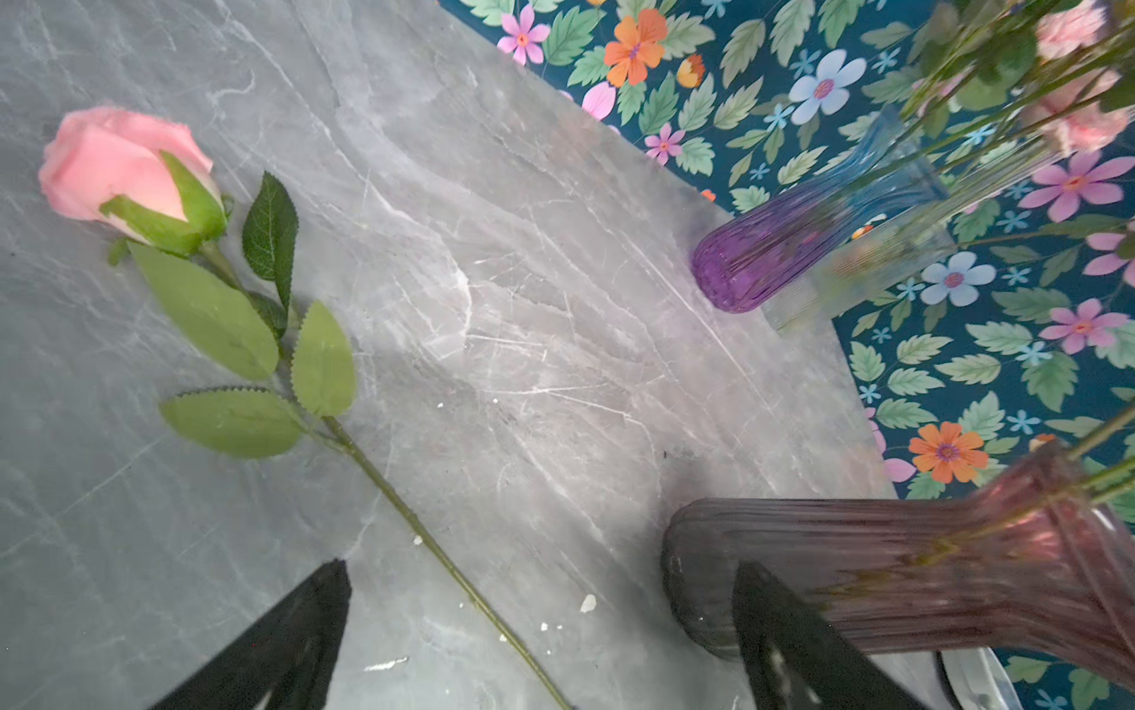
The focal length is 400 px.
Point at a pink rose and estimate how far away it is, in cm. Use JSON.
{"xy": [124, 173], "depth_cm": 16.7}
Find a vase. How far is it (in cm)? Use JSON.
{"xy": [758, 249], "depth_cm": 44.6}
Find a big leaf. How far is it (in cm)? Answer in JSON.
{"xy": [207, 309], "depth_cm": 17.6}
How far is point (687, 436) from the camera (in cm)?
37.7
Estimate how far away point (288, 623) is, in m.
0.07
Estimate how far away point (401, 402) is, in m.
0.23
